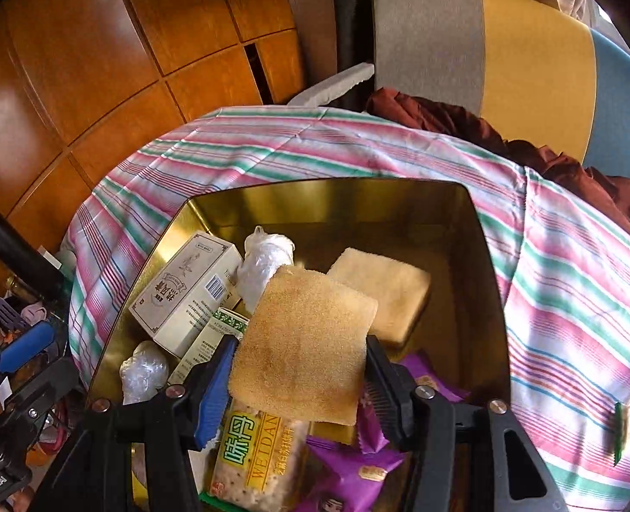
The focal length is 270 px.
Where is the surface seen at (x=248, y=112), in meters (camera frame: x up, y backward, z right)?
(0.339, -0.540, -0.151)

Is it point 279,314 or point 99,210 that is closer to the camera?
point 279,314

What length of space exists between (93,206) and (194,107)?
0.528 metres

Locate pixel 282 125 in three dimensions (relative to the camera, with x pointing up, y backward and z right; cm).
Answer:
(24.3, -44.6, -5.8)

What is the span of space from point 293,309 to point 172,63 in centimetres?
97.3

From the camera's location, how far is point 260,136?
436mm

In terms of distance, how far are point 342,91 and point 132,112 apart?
2.145 ft

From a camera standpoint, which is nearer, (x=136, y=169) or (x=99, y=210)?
(x=99, y=210)

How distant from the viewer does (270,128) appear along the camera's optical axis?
446 mm

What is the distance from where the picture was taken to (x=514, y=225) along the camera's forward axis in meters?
0.216

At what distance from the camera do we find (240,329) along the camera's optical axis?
0.171 m

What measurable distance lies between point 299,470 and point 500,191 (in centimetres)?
32.8

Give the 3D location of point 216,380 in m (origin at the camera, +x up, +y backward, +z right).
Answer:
(-0.044, -0.081, -0.034)

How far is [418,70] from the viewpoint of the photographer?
659 millimetres

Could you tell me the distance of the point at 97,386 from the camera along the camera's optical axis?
0.457 ft

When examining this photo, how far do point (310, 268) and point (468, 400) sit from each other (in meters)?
0.168

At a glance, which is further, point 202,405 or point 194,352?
point 194,352

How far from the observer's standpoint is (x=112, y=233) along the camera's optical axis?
0.365m

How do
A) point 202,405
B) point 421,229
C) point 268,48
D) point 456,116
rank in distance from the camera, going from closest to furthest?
point 202,405, point 421,229, point 456,116, point 268,48

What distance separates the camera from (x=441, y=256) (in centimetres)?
21.4

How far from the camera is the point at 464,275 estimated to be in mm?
186

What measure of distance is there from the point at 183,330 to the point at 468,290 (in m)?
0.218

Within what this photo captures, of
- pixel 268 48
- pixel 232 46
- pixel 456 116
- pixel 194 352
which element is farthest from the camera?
pixel 268 48
